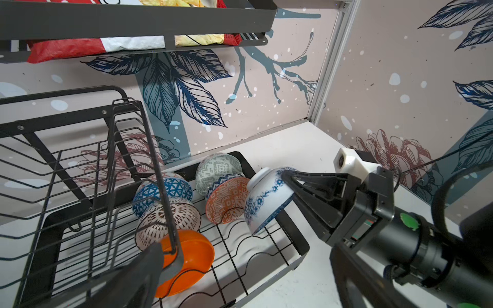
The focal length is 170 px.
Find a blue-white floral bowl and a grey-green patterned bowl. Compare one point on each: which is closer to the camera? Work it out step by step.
Blue-white floral bowl: at (269, 194), depth ~ 21.7 cm
Grey-green patterned bowl: at (219, 165), depth ~ 42.5 cm
Depths: 21.7 < 42.5
Closer to the camera: blue-white floral bowl
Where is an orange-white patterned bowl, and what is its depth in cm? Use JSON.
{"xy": [226, 194], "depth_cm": 35.6}
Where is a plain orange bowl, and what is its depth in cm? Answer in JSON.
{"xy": [197, 248], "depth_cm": 29.7}
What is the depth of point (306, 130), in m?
0.71
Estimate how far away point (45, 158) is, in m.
0.27
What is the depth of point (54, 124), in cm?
25.1
